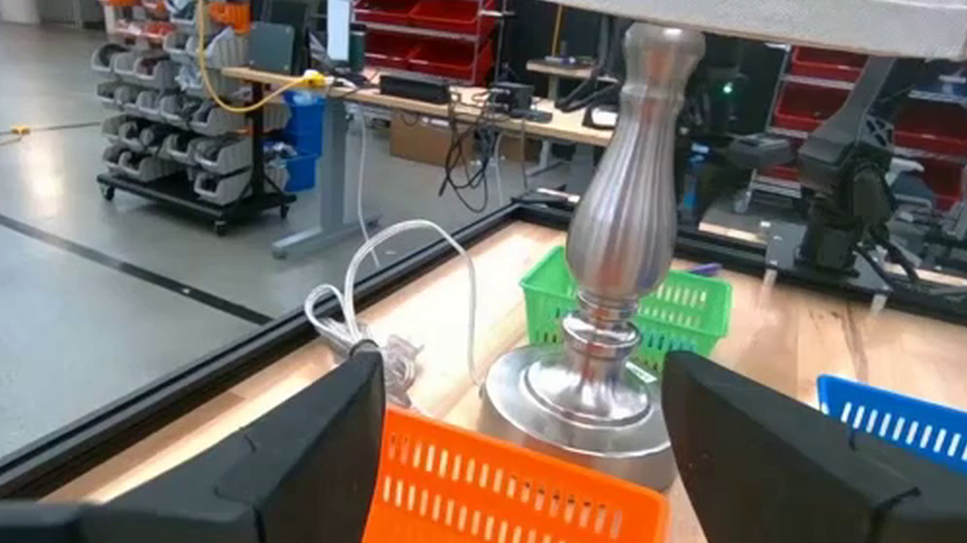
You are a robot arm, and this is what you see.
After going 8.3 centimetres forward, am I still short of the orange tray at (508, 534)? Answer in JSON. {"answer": true}
